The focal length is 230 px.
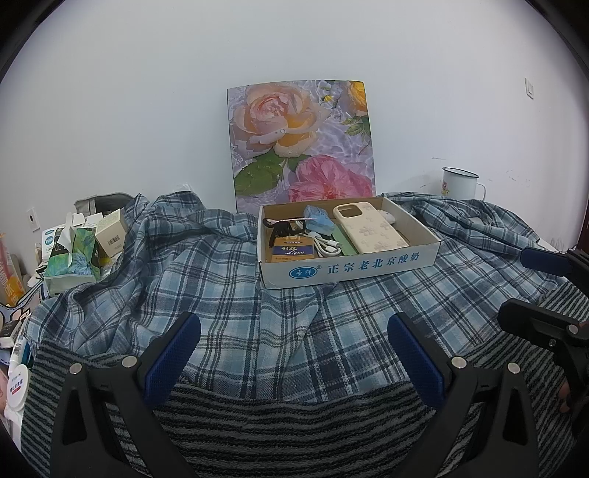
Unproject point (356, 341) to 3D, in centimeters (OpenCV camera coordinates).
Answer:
(5.8, 8.7, 19.4)

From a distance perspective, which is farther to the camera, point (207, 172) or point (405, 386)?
point (207, 172)

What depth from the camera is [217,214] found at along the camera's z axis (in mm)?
388

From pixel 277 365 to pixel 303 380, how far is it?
25mm

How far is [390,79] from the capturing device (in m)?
0.408

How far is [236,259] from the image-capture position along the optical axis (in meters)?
0.332

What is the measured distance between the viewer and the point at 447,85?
1.341ft

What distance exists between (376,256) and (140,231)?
33.8 centimetres

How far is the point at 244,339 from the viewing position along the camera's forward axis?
0.205 m

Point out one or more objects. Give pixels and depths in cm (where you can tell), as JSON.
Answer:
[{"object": "white enamel mug", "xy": [458, 182], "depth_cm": 42.7}, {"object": "shallow cardboard box", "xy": [350, 267], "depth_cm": 25.7}, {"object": "phone case", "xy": [370, 228], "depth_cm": 32.7}, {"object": "blue plaid shirt", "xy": [258, 316]}]

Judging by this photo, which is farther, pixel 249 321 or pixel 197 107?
pixel 197 107

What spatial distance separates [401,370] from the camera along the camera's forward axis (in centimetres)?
15.7

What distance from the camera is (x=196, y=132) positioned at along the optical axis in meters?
0.425

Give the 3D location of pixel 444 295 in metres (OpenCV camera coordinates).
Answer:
(0.181, 0.058, 0.227)

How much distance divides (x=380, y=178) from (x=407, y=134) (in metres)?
0.147

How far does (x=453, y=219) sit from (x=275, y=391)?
421mm

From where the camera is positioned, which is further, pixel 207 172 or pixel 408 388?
pixel 207 172

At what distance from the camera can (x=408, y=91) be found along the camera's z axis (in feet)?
1.387
